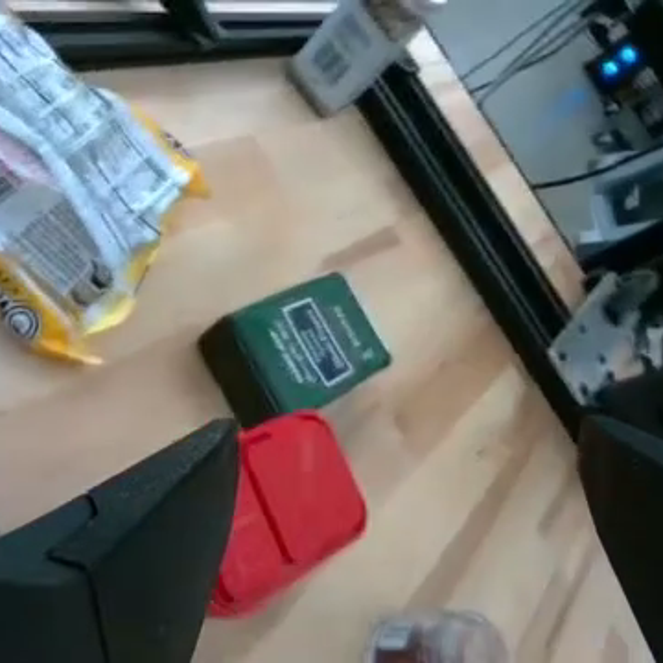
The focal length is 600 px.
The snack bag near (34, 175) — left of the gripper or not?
Yep
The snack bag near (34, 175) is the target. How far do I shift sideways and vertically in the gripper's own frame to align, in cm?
Left: 12.9 centimeters, up: 3.7 centimeters
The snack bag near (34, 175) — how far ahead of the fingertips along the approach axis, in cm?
12.7 centimeters
